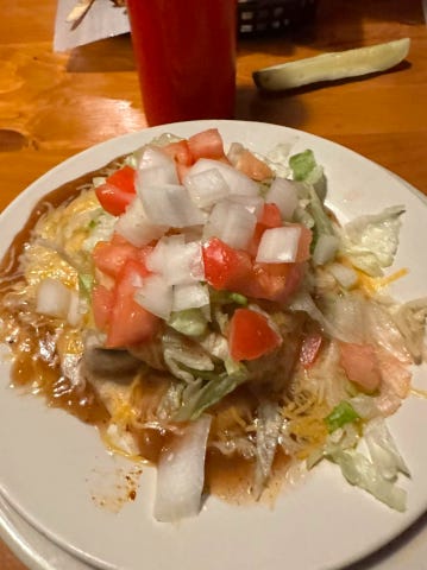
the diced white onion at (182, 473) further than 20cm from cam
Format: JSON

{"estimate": true}

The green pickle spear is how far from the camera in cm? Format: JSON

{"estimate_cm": 65.4}

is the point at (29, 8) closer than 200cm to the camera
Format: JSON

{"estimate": true}

